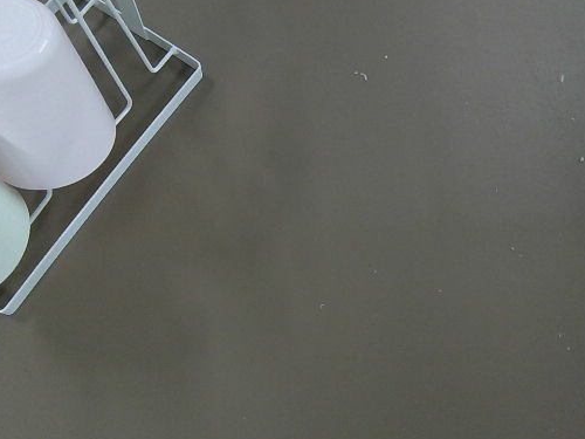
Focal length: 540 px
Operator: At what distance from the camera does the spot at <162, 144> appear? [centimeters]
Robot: I'd say 41.0 centimetres.
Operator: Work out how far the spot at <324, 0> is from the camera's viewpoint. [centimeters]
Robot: Around 45.2 centimetres.
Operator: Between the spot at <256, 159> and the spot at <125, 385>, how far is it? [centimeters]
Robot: The distance is about 18.3 centimetres.
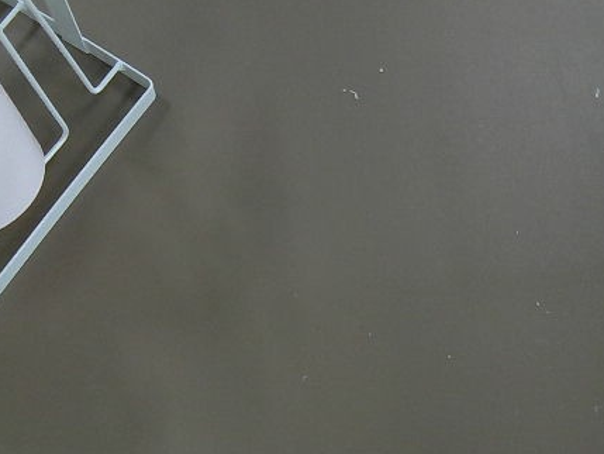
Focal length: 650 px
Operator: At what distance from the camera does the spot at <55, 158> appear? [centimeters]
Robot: I'd say 40.2 centimetres.
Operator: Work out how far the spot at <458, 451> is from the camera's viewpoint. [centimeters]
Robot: Around 36.7 centimetres.
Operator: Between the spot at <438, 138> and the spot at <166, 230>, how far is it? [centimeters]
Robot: The distance is about 18.3 centimetres.
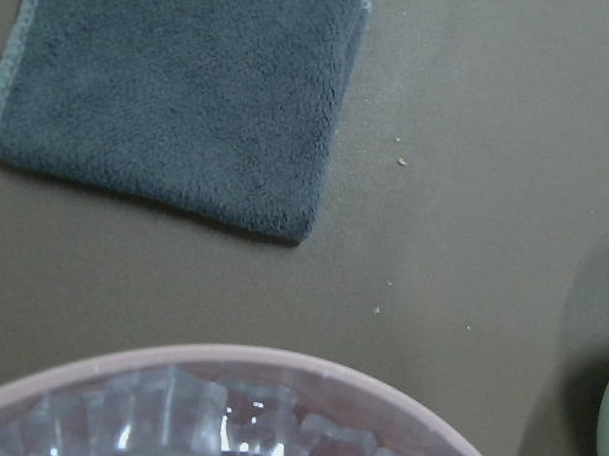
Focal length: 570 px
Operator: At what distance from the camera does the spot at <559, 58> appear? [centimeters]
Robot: I'd say 29.8 centimetres.
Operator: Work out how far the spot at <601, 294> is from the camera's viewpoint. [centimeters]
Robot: Around 28.4 centimetres.
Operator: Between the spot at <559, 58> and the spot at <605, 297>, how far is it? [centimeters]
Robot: The distance is about 12.9 centimetres.
